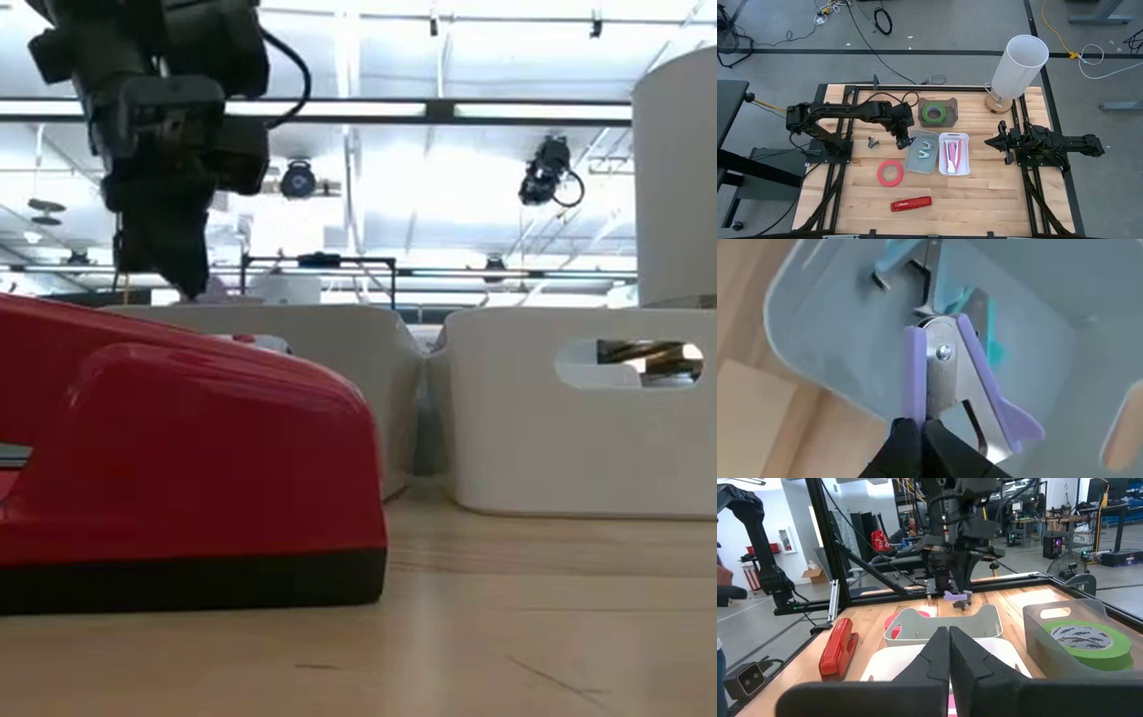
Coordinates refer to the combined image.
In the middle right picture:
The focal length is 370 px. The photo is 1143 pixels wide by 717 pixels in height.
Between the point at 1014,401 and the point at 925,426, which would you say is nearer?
the point at 925,426

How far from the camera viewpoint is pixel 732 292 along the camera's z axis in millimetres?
185

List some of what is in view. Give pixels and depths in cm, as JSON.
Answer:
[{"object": "purple staple remover", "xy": [959, 384], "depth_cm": 13.0}, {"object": "teal staple remover", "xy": [921, 270], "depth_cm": 21.7}]

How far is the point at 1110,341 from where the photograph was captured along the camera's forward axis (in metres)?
0.249

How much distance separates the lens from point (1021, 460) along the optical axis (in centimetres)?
24.9

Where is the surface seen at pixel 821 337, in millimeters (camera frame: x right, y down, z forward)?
(-62, -12, 201)

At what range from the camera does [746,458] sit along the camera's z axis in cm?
18.3

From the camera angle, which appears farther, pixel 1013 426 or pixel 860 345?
pixel 860 345

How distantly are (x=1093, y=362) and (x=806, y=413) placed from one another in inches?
7.48

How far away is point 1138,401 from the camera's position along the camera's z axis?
297 mm

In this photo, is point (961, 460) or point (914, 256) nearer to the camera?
point (961, 460)

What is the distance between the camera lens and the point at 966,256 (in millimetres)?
241

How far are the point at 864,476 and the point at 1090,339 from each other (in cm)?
23.2

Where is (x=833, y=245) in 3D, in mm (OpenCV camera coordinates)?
(-52, -60, 191)

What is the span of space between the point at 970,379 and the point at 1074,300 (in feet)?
0.480

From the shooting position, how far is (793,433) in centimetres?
19.3

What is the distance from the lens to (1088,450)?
22.0cm

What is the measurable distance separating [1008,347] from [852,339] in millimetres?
105
